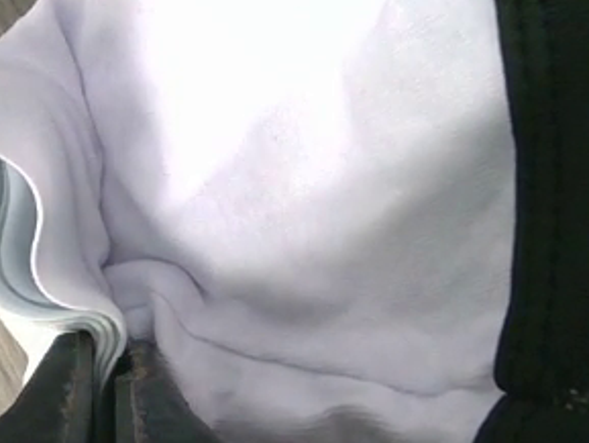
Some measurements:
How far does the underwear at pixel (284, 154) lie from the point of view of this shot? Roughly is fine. 126 mm, roughly.
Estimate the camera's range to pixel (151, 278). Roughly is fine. Estimated at 139 mm.
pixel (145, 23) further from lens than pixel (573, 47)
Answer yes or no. yes
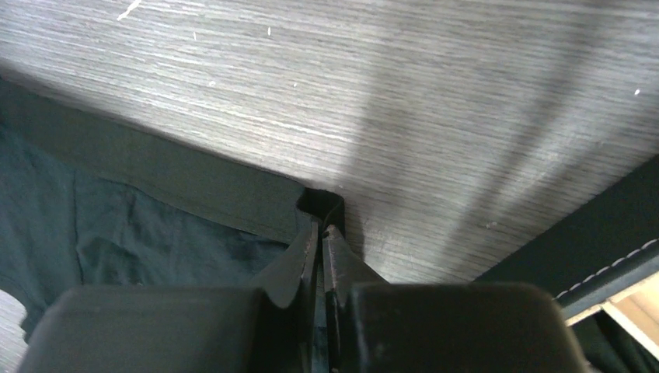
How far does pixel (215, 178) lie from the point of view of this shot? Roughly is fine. 195 mm, roughly.
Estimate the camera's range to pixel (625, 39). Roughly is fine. Estimated at 120 mm.
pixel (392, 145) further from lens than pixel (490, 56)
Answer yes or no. yes
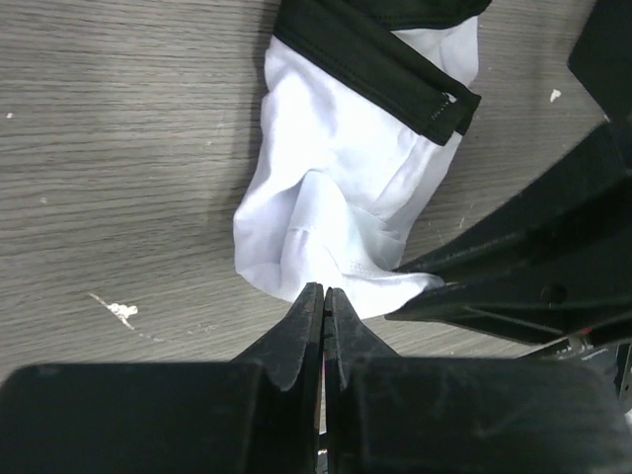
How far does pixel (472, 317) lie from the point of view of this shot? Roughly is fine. 205 mm, roughly.
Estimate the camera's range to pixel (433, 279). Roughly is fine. Estimated at 196 mm.
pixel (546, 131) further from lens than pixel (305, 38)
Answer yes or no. yes
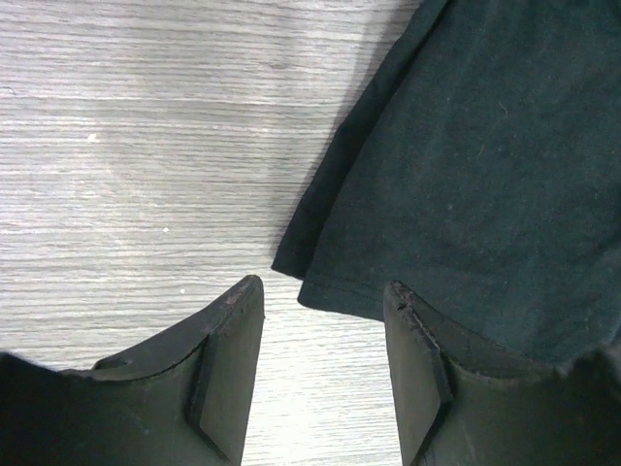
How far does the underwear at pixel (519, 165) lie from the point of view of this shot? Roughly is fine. 181 mm, roughly.
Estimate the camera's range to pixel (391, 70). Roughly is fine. Estimated at 158 mm.
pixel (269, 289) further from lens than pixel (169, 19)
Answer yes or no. yes
